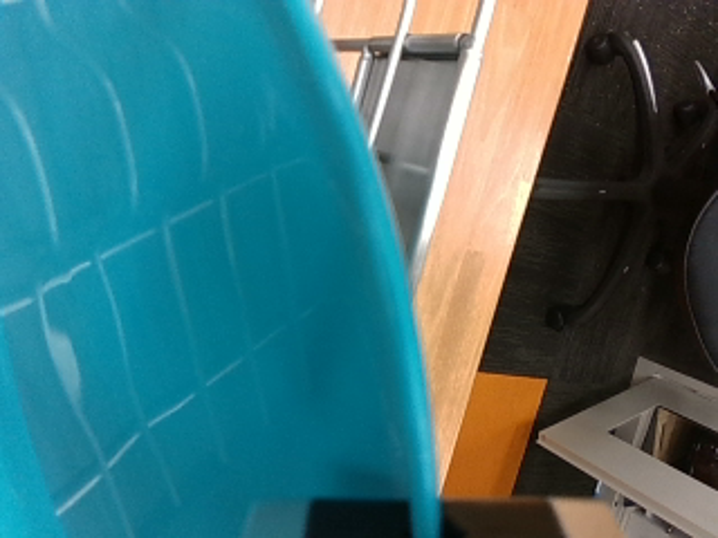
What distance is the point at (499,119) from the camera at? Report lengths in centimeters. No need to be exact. The camera is 38 cm from the point at (499,119).
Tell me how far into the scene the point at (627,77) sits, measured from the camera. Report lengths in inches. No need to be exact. Roughly 58 in.
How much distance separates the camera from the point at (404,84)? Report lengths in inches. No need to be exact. About 9 in from the camera.
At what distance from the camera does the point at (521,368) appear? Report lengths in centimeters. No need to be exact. Roughly 157 cm from the viewpoint.
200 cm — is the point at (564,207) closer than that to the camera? yep
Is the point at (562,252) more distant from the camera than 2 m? nope
